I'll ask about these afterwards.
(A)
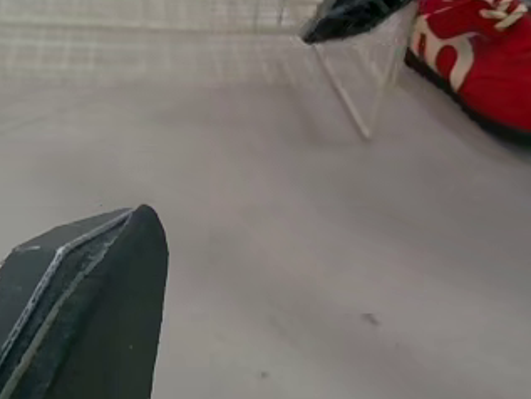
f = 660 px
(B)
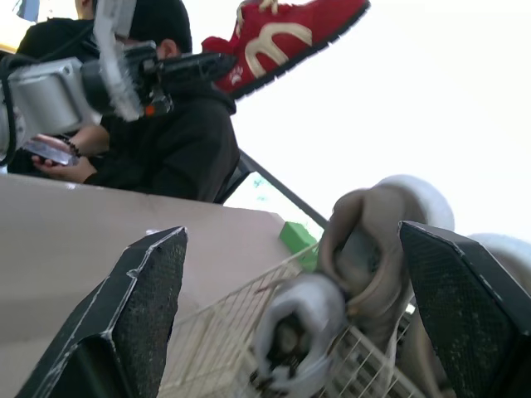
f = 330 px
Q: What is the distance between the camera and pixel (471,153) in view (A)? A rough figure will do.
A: ~364 millimetres
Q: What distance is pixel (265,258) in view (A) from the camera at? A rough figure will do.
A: ~276 millimetres
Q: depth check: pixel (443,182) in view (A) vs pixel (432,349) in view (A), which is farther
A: pixel (443,182) in view (A)
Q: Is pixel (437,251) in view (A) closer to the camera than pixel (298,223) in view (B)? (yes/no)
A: yes
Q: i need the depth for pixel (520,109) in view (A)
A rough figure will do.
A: ~370 millimetres
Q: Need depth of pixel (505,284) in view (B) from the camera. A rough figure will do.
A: ~64 millimetres
